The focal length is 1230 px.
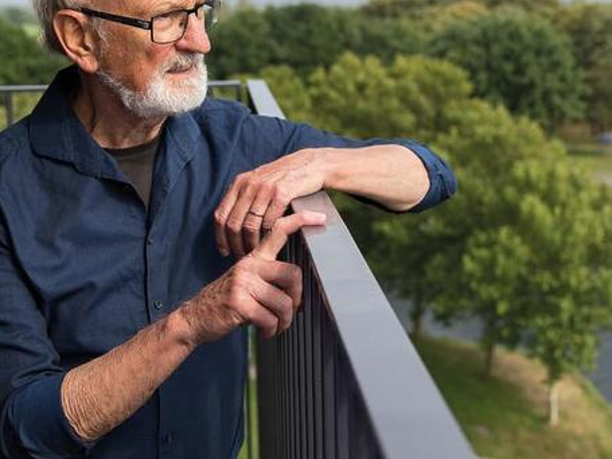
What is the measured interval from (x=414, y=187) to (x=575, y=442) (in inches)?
1110

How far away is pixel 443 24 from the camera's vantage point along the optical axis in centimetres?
6598

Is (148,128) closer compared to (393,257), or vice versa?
(148,128)

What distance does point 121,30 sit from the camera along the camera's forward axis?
95.7 inches

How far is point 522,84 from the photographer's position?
167 ft

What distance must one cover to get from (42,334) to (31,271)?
0.41 ft

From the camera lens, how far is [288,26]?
56170 mm

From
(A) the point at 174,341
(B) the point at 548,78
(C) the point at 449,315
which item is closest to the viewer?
(A) the point at 174,341

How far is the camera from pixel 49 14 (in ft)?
8.33

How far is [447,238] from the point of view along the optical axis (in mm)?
31489

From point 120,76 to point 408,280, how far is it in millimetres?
30326

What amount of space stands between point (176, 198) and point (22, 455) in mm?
575

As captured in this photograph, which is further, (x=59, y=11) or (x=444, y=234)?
(x=444, y=234)

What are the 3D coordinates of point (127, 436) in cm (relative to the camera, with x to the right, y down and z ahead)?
(-33, 38, 231)

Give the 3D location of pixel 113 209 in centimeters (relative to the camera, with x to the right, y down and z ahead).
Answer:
(-36, -4, 236)

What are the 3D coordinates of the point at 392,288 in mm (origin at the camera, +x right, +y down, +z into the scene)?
(2336, 1596, 33272)

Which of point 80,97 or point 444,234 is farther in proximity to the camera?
point 444,234

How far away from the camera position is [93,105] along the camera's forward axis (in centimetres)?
253

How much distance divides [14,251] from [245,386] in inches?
24.8

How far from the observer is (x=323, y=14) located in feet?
186

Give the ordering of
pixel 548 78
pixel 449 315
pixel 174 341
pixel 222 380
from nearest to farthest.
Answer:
pixel 174 341 → pixel 222 380 → pixel 449 315 → pixel 548 78

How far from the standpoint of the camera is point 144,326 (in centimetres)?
233

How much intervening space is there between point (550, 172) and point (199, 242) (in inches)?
1100
